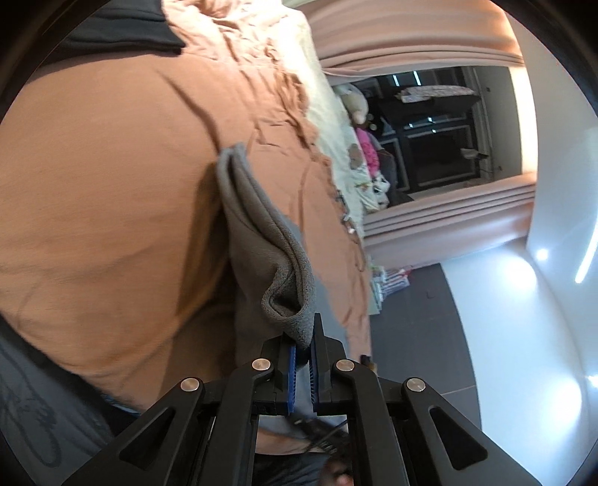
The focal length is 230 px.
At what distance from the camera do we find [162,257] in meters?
0.190

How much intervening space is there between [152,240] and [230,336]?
14.0 cm

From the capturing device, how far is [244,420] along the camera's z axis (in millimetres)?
52

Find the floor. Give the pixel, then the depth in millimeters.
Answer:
(411, 318), 1847 millimeters

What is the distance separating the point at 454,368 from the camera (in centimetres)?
134.3

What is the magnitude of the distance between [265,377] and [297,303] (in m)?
0.047

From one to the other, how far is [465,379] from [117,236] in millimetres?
2034

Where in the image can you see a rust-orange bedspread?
[104,194]

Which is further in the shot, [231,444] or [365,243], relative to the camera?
[365,243]

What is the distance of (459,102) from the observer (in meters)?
1.272

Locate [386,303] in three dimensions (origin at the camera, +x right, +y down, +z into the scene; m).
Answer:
(0.831, 0.443, 2.068)

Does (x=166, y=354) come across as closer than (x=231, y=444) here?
No

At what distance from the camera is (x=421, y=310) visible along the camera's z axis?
184.3 centimetres

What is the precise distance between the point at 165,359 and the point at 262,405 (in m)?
0.153

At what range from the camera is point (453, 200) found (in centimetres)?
152.0

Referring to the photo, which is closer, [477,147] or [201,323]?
[201,323]

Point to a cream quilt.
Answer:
(336, 123)

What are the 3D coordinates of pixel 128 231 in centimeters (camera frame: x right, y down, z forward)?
(-14.9, -2.3, 15.7)

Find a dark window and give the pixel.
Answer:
(441, 135)

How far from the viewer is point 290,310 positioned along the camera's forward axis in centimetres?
11.3

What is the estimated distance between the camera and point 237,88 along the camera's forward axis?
1.367 ft
